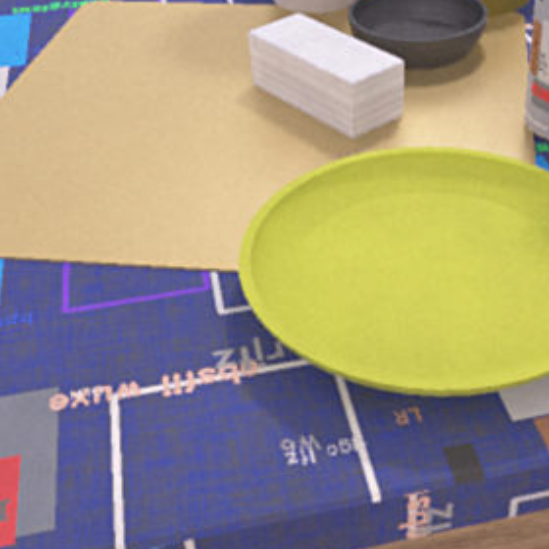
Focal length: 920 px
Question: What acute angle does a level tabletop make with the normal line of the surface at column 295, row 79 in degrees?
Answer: 0°

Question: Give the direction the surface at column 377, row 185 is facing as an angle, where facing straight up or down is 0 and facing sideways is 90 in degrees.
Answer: 33°

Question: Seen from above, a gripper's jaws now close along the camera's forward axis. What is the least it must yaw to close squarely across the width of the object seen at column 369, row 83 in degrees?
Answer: 52°

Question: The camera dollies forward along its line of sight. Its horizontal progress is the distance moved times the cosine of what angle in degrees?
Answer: 39°

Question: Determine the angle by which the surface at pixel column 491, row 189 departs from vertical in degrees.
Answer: 58°

